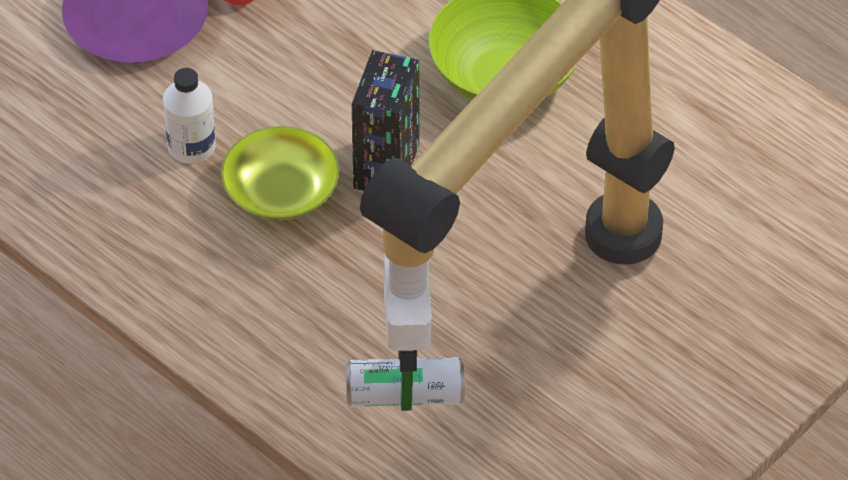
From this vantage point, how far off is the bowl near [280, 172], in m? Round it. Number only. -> 4.1
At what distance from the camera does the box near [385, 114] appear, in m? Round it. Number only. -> 3.9
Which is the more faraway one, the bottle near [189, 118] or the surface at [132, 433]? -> surface at [132, 433]
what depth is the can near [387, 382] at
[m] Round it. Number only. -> 3.7
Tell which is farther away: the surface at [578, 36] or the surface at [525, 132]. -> surface at [525, 132]
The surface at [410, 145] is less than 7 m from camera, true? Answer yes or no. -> Yes
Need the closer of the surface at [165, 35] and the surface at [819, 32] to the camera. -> surface at [165, 35]
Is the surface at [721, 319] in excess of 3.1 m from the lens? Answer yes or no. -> Yes
